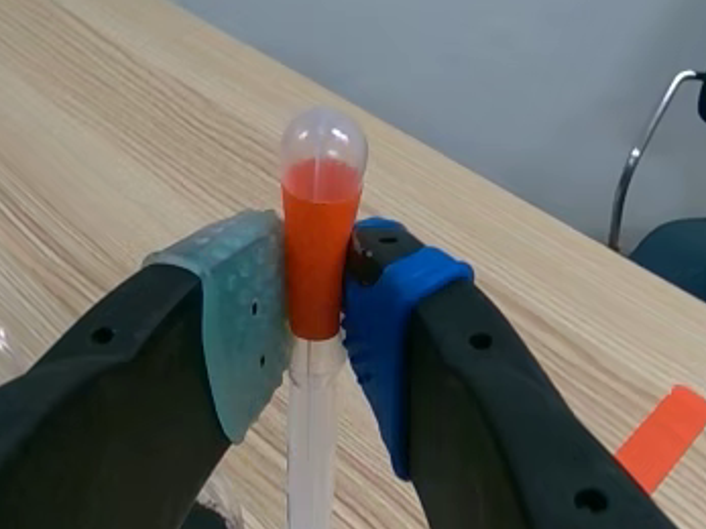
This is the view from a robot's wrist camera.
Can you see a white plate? nope
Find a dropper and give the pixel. (324,220)
